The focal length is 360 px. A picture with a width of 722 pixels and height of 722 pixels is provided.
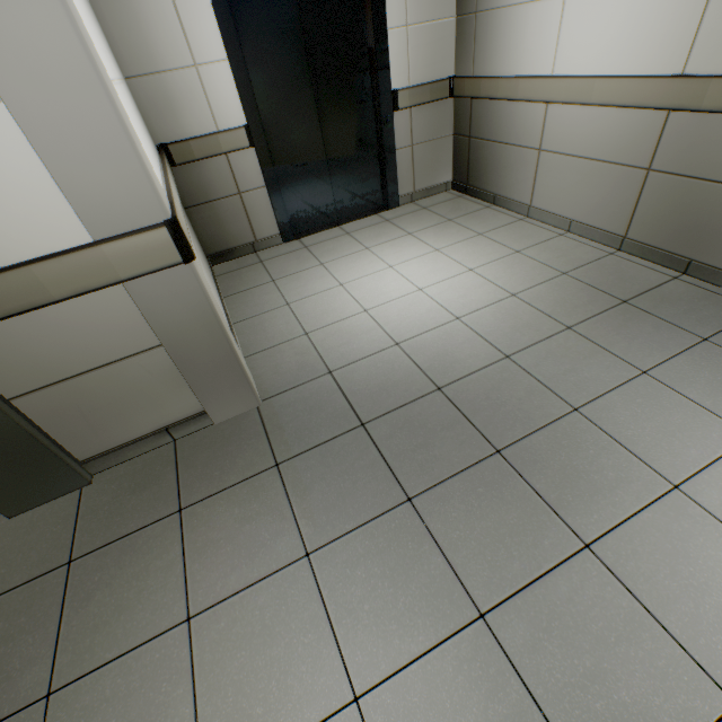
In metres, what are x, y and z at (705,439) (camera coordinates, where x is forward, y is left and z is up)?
(1.66, -1.59, -0.36)

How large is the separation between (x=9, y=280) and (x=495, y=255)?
317 centimetres

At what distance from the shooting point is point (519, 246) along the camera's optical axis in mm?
3254

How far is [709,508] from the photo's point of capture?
1.45 metres

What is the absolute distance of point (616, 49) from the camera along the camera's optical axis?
247cm

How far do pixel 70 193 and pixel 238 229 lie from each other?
8.65 feet

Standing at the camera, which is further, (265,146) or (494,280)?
(265,146)

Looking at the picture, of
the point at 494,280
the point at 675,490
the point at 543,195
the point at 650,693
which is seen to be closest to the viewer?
the point at 650,693

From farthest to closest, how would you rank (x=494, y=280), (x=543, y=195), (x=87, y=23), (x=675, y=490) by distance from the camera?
(x=543, y=195)
(x=494, y=280)
(x=87, y=23)
(x=675, y=490)

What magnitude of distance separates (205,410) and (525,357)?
1.93 m

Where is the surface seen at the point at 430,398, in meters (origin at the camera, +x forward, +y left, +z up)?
(2.08, -0.40, -0.22)

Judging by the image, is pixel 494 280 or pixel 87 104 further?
pixel 494 280

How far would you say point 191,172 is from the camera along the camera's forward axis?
335 cm

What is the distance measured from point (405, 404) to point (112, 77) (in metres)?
2.28

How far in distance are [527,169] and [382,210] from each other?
5.24ft

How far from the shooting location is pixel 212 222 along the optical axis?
144 inches

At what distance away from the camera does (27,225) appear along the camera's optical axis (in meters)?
1.32

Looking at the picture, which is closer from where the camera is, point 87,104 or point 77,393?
point 87,104

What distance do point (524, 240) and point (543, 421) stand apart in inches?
83.1

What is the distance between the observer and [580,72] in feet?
8.95

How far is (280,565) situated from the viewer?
152 cm

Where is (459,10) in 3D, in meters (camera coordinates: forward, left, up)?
(3.48, -0.95, 3.38)

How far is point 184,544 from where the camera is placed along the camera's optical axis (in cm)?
164
